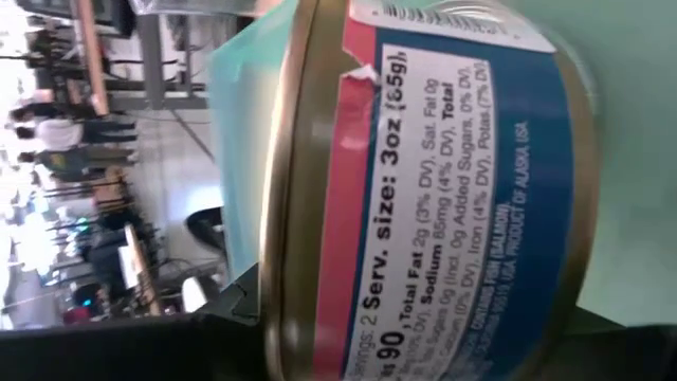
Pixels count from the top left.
**Need to align with the can at pixel (444,191): what's my horizontal and vertical correction?**
0.7 cm right, 3.7 cm up.

